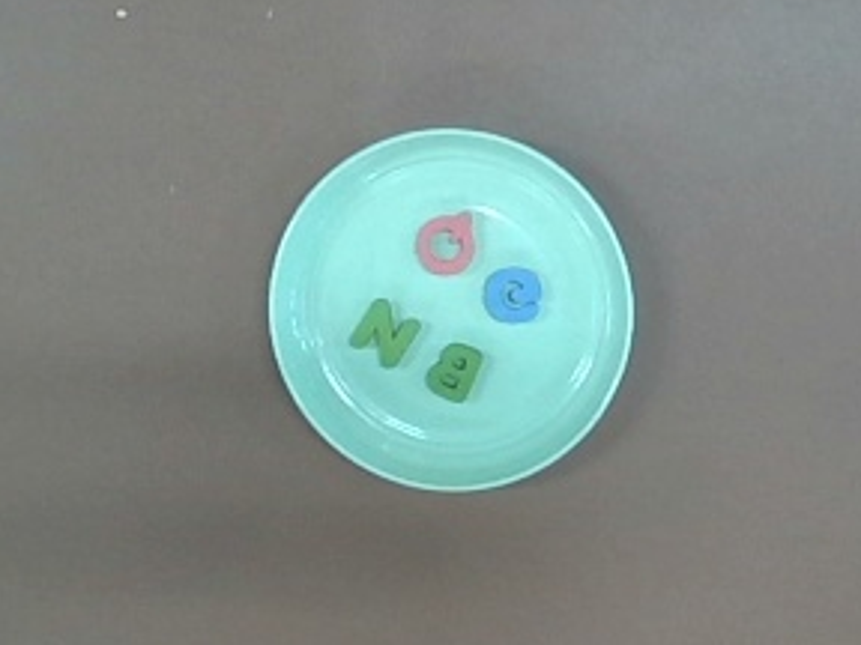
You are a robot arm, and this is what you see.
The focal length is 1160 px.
**Question:** What's the minimum gripper opening that fits around the pale green plate in inches? A rough figure will do. Don't use digits.
**Answer:** Eight inches

